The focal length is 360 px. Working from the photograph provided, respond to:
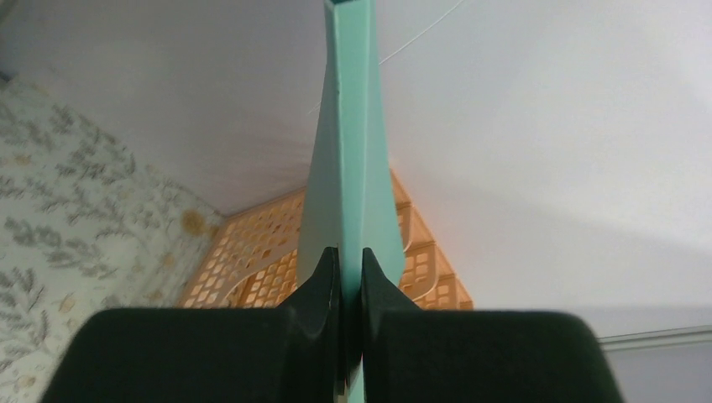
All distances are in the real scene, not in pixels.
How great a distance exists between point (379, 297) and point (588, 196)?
501 mm

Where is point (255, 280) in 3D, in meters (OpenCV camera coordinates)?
(-0.156, 0.114, 0.551)

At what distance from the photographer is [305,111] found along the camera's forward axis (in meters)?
0.383

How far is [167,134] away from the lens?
422mm

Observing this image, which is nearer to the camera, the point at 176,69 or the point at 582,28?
the point at 582,28

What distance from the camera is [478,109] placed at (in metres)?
0.375

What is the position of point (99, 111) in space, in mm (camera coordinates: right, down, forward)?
(-290, -106, 401)

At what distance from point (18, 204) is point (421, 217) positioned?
1.423 feet

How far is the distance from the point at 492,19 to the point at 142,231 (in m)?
0.436

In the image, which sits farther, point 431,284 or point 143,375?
point 431,284

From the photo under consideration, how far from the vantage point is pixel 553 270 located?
64.9 centimetres

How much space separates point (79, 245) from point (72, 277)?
1.31 inches

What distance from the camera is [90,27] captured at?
322 millimetres

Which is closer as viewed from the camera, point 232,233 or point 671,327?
point 232,233

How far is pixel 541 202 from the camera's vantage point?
0.495 m

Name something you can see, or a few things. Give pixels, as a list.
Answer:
- folder (348,126)

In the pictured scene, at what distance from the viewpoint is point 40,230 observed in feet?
1.132

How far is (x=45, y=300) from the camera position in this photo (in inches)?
13.07
